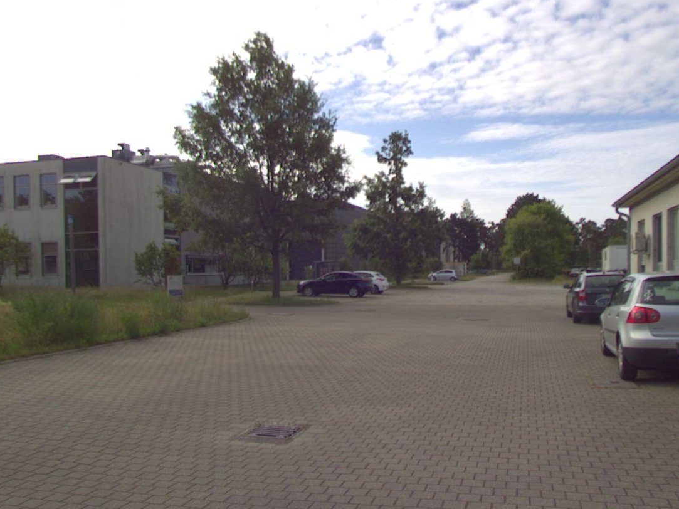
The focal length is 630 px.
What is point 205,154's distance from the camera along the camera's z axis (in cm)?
2778

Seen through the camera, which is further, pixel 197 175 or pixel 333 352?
pixel 197 175

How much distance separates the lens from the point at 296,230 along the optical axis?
86.4 ft

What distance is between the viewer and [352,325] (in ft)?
58.6

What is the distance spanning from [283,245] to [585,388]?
73.5ft

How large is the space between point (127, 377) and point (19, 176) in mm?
33375

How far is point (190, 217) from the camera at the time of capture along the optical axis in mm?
28396

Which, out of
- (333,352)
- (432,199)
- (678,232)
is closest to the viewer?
(333,352)

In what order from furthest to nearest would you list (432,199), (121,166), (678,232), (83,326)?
(432,199), (121,166), (678,232), (83,326)

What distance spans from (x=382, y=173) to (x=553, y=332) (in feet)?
143

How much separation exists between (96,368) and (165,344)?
3176 millimetres

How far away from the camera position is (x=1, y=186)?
1493 inches

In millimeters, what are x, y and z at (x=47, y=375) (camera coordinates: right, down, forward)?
(-4340, 1749, 9201)

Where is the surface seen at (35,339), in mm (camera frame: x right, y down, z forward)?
(-5700, 1554, 11640)

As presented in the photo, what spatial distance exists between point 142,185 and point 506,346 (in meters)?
31.9

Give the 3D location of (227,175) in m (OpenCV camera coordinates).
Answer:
(-4.62, -3.13, 25.93)

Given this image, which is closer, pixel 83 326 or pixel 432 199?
pixel 83 326

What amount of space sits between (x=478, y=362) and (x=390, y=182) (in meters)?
43.9

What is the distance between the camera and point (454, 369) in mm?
9799

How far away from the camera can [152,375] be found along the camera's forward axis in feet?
30.4

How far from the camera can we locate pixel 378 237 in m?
53.2

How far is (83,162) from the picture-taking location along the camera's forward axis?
1432 inches

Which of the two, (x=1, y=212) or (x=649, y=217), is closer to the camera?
(x=649, y=217)
